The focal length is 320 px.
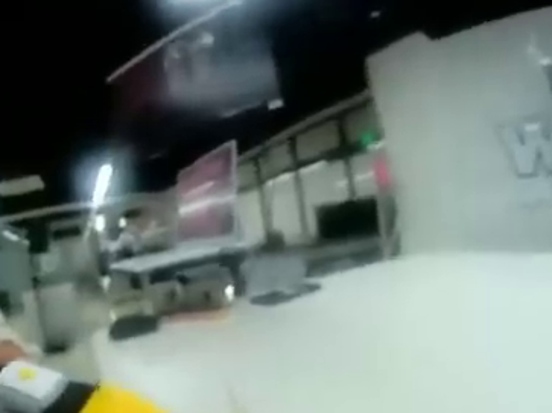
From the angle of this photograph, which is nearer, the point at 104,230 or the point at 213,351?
the point at 213,351

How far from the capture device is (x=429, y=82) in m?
2.843

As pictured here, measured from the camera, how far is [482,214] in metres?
2.481

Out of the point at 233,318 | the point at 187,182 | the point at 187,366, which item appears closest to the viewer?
the point at 187,366

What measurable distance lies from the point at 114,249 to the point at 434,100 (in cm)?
450.9

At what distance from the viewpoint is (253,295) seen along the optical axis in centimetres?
78.2

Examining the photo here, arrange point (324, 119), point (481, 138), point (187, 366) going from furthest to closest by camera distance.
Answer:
point (324, 119)
point (481, 138)
point (187, 366)

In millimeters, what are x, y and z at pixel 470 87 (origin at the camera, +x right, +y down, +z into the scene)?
(1851, -1234, 2541)

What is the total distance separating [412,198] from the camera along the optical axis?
3.007 meters

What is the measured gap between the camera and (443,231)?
2759mm

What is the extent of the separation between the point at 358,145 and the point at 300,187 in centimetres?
105.3

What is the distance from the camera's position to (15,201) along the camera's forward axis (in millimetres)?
3777

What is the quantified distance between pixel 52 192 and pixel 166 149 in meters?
4.462

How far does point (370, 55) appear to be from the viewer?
3326 millimetres

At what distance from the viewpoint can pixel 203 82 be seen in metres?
0.788

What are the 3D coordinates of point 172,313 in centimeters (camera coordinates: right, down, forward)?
(-22.6, 23.1, 65.2)

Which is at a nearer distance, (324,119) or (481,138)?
(481,138)

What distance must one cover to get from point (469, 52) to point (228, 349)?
3.395 metres

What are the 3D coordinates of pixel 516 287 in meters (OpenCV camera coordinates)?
(0.477, 0.124, 0.491)

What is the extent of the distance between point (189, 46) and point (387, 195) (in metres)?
2.770

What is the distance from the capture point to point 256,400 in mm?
249

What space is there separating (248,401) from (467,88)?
3.275m

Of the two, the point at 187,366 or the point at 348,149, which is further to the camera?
the point at 348,149
